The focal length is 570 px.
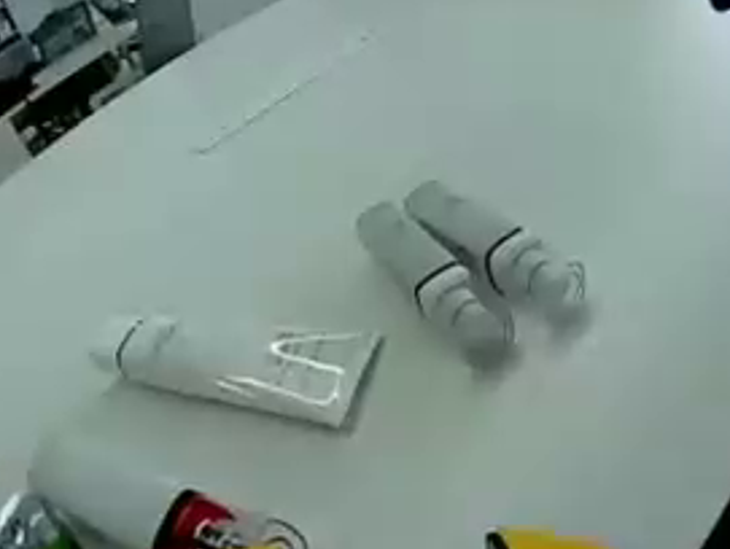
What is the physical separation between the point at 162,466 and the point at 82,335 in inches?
7.05

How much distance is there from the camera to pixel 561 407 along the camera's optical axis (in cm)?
22.8

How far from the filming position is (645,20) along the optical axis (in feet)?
1.646

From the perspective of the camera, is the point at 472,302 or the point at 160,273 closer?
the point at 472,302

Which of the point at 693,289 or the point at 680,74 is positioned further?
the point at 680,74

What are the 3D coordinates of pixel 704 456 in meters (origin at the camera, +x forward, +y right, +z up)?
(0.186, 0.132, -0.072)

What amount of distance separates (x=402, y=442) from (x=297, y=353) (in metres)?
0.086

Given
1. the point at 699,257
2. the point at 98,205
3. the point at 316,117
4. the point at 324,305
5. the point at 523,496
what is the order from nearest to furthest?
the point at 523,496
the point at 699,257
the point at 324,305
the point at 316,117
the point at 98,205

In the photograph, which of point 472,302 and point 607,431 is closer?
point 607,431

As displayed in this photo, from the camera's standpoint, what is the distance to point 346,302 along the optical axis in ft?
1.076

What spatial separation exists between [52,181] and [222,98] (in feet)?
1.011

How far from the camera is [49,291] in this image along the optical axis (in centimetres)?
48.8

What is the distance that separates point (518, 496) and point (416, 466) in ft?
0.154

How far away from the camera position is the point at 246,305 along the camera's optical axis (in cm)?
35.9

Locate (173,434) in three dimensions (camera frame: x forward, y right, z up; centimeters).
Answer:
(29.5, -10.7, -8.8)

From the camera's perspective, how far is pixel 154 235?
0.484 m

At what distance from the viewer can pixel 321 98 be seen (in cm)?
59.3

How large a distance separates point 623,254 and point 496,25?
16.85 inches

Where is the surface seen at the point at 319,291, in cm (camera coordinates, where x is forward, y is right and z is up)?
(34.4, -2.8, -1.1)

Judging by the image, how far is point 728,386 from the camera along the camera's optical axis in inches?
7.97

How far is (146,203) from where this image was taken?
0.551 metres

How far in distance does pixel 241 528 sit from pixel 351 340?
12.1 cm

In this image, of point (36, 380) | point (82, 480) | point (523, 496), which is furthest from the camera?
point (36, 380)
